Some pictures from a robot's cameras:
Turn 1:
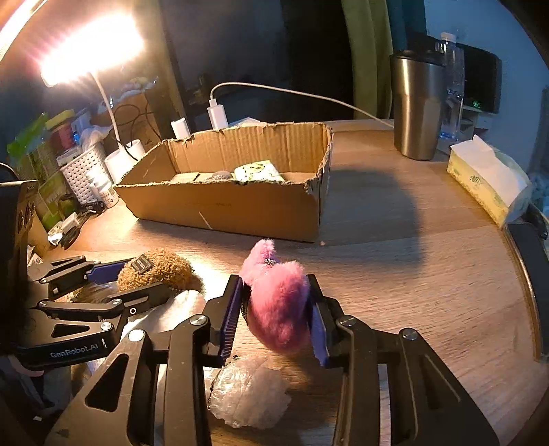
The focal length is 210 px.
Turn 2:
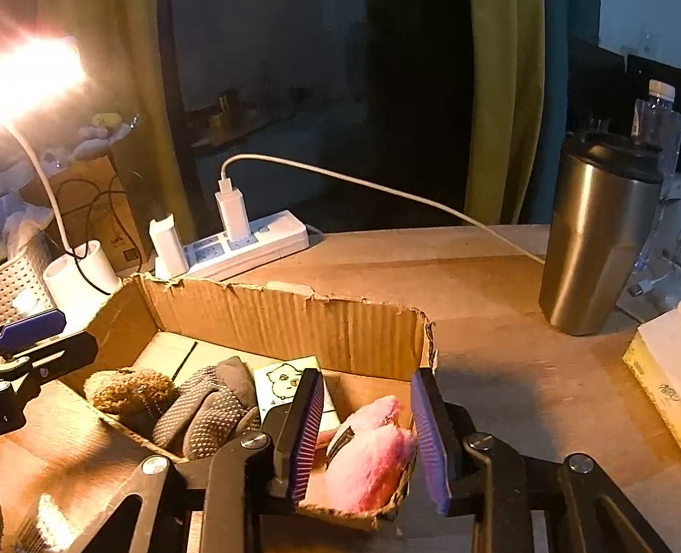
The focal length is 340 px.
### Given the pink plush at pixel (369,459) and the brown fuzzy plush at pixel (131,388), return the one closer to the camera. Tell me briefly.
The pink plush, I think.

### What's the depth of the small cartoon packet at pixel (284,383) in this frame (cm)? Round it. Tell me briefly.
Estimated at 21 centimetres.

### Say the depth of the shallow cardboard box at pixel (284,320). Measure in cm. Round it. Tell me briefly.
24 centimetres from the camera.

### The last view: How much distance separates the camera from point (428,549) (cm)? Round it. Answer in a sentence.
Point (428,549) sits about 14 centimetres away.

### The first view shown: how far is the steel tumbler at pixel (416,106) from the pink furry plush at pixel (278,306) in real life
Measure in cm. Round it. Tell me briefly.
Best guess: 30 centimetres.

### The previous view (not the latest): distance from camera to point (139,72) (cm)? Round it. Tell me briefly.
Close to 36 centimetres.

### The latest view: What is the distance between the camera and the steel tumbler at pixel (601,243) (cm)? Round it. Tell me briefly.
Estimated at 19 centimetres.

